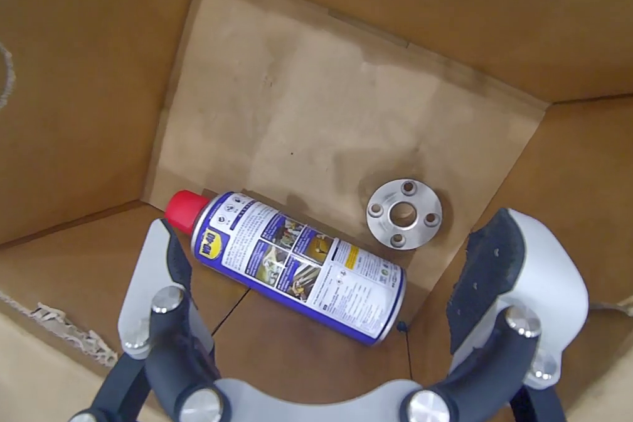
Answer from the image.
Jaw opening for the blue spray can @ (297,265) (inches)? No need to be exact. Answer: 2 inches
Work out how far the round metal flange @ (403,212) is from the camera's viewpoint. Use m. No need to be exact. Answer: 0.24 meters
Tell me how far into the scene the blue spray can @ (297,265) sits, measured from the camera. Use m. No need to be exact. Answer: 0.21 meters
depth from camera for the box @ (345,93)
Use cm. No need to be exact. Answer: 24 centimeters
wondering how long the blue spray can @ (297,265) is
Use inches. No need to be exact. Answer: 8 inches
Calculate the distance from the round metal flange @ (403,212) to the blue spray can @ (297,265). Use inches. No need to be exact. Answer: 4 inches
